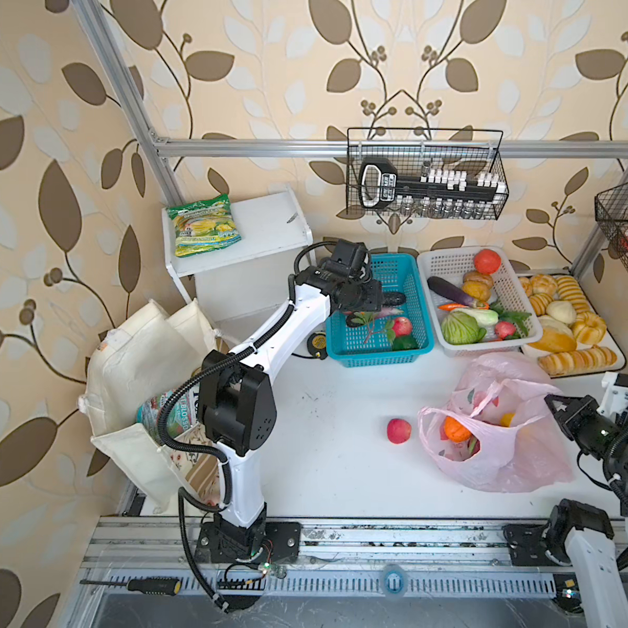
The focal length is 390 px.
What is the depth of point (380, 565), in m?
0.73
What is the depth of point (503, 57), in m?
0.80
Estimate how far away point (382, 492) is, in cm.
82.8
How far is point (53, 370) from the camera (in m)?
0.67
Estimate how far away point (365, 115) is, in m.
0.89
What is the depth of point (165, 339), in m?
0.81
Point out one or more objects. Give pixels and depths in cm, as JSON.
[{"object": "pink plastic grocery bag", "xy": [498, 430], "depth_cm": 69.4}, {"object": "orange persimmon fruit", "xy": [456, 434], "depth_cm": 83.5}, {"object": "green snack bag", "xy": [203, 225], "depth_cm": 80.9}, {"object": "green cabbage", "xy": [456, 328], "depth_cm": 97.7}, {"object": "white plastic vegetable basket", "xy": [451, 264], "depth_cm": 116.4}, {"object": "black yellow screwdriver", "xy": [149, 585], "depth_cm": 69.3}]
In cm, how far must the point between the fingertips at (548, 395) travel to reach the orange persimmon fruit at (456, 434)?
21.2
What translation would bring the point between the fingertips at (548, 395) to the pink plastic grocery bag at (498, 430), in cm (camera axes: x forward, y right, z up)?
-3.8, -10.8, -5.5
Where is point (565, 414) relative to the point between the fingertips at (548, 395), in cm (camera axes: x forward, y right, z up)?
-10.4, -2.1, -0.7
